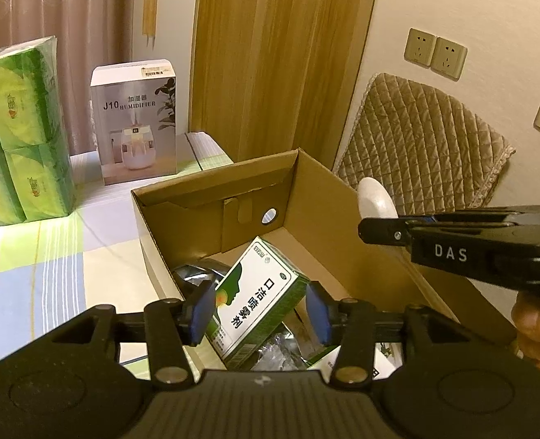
Prompt: Measure the tilted green-and-white medicine carton at (256, 305) to the spot at pixel (228, 123), straight line. Give it in metres. Roughly is fine. Digits only.
Response: 0.55

Prompt: What depth does the camera see the open brown cardboard box at (326, 198) at in metres? Roughly is fine. Digits only.
Response: 0.36

Prompt: Estimate how far from the lens the tilted green-and-white medicine carton at (256, 305) is. Give it in metres. Roughly is fine. Digits only.
Response: 0.23

